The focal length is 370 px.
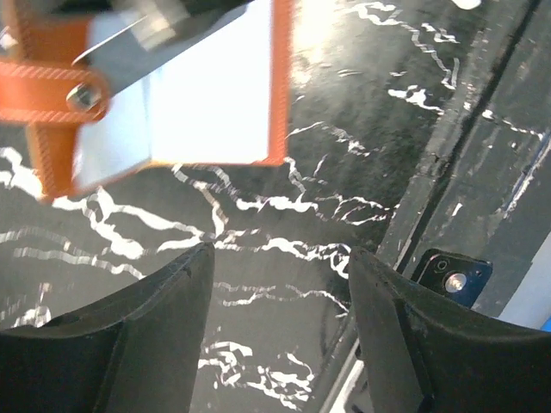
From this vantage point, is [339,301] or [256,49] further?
[339,301]

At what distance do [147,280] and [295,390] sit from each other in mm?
290

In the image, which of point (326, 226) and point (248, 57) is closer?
point (248, 57)

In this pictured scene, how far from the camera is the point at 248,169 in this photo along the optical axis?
0.251 m

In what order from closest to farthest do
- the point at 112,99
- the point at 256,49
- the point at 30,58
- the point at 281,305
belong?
the point at 30,58 < the point at 112,99 < the point at 256,49 < the point at 281,305

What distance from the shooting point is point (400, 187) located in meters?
0.277

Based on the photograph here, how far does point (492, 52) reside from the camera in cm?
24.9

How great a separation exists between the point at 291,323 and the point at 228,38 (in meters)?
0.222

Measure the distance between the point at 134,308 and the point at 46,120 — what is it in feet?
0.322

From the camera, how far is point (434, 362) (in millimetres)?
61

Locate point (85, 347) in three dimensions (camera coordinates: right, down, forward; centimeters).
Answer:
(-2.7, 2.0, 5.4)

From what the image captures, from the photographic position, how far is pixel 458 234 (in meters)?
0.309

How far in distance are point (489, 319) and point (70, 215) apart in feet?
0.801

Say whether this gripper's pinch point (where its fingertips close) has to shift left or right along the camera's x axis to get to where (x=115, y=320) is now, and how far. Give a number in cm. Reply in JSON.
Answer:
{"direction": "left", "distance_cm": 3.4}

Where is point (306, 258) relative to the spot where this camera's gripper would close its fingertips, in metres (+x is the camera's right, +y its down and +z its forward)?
(0.022, 0.021, 0.139)

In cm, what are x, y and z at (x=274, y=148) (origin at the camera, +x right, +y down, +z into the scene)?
(-0.1, -3.7, 23.6)

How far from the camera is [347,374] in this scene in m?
0.351

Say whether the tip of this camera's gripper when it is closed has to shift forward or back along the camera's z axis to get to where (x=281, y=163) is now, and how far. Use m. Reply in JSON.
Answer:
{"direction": "forward", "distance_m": 0.094}

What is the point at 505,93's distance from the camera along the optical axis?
264 millimetres

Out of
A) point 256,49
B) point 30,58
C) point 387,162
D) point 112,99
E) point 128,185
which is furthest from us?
point 387,162

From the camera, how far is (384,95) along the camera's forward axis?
0.808 feet

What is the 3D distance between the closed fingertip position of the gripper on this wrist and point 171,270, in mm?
49

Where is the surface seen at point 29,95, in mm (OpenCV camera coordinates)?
(-90, -41, 137)

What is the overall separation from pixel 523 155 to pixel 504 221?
2.26 inches

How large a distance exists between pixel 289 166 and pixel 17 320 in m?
0.222

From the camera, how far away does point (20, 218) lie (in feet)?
0.780

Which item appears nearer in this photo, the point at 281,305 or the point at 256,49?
the point at 256,49
